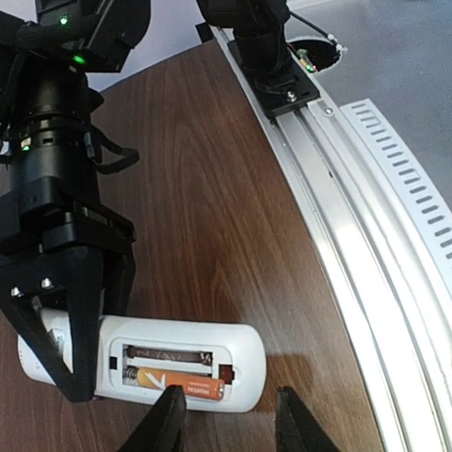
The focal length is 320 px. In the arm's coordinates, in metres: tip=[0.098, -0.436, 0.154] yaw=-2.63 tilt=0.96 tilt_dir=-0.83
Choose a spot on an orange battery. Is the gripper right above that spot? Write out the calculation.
Orange battery: at (198, 386)
Spot straight below the gripper: (263, 397)
Error right in the image ≈ -0.027 m
Error up in the image ≈ 0.005 m
Image right, in the arm's axes = (cos(yaw), sin(yaw)) = (cos(-2.63), sin(-2.63)) = (-0.872, -0.490)
Image up, in the arm's axes = (-sin(yaw), cos(yaw)) = (0.490, -0.872)
Move = error right × image right + error up × image up = -0.027 × (-0.872, -0.490) + 0.005 × (0.490, -0.872) = (0.026, 0.009) m
Goal = tip + move = (0.098, -0.436) + (0.026, 0.009) = (0.124, -0.427) m
Length of the move = √(0.026² + 0.009²) = 0.028 m
Lined up (within 0.02 m)? 0.028 ≥ 0.02, so no
